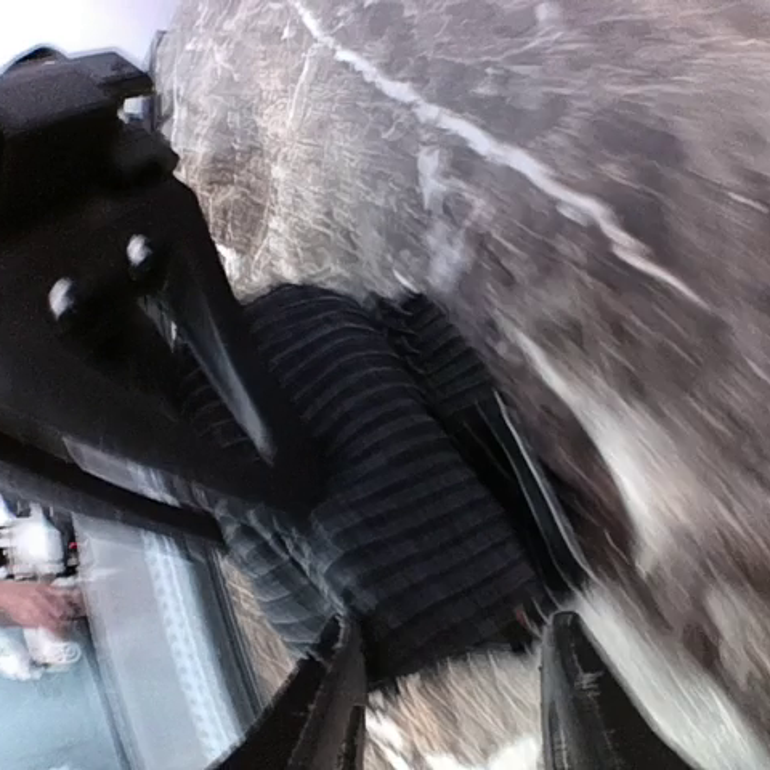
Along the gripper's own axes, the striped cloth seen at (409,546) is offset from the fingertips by 0.01 metres to the left, 0.01 metres up and 0.02 metres forward.
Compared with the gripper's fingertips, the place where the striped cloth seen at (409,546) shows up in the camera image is higher.
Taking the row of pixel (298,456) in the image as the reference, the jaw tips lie below it.
